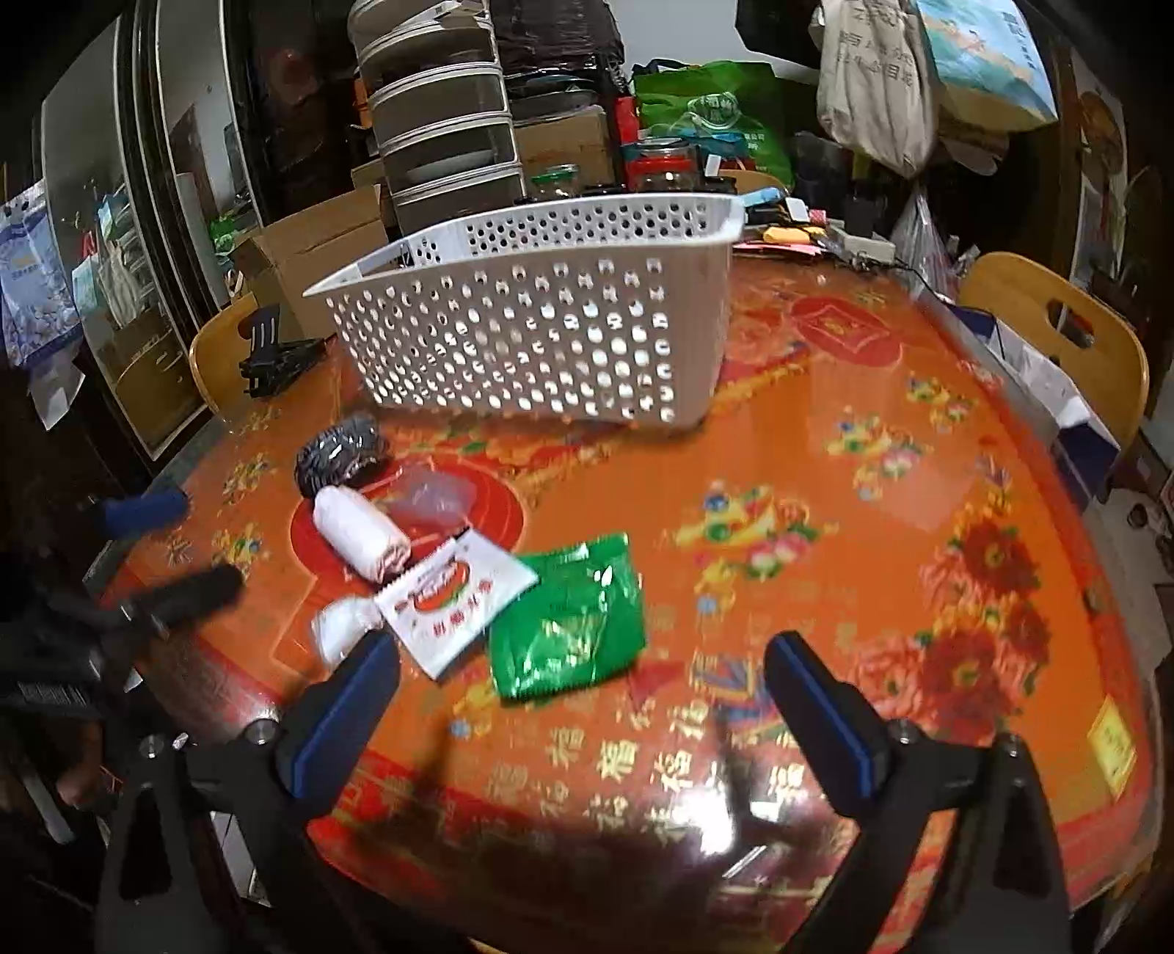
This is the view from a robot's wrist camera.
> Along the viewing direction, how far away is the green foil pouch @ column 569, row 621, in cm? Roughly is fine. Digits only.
17
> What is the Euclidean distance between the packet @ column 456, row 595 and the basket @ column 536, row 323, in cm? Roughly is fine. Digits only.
15
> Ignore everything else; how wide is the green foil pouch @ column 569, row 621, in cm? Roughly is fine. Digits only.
6
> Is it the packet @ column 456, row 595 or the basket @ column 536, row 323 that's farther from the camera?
basket
